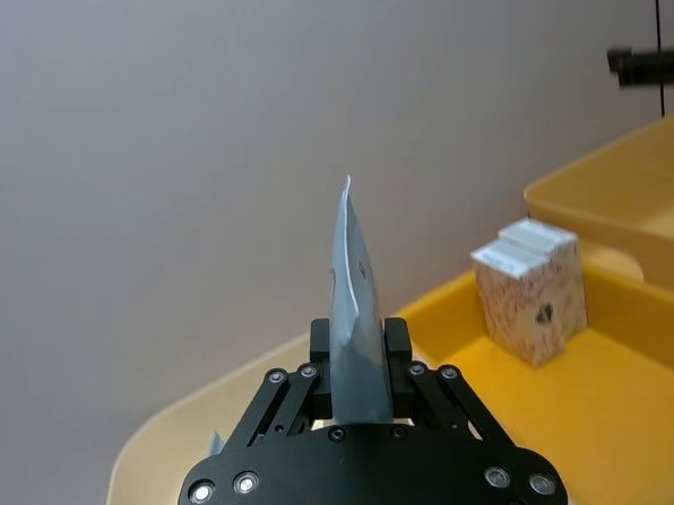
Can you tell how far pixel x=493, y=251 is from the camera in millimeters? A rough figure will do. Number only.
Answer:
393
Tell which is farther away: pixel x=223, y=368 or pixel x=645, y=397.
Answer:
pixel x=223, y=368
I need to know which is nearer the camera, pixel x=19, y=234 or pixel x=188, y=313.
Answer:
pixel x=19, y=234
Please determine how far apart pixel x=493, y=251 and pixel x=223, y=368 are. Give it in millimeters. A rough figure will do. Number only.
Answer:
265
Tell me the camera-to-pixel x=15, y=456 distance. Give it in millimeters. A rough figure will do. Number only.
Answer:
366
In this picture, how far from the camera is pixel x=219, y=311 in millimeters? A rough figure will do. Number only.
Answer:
388
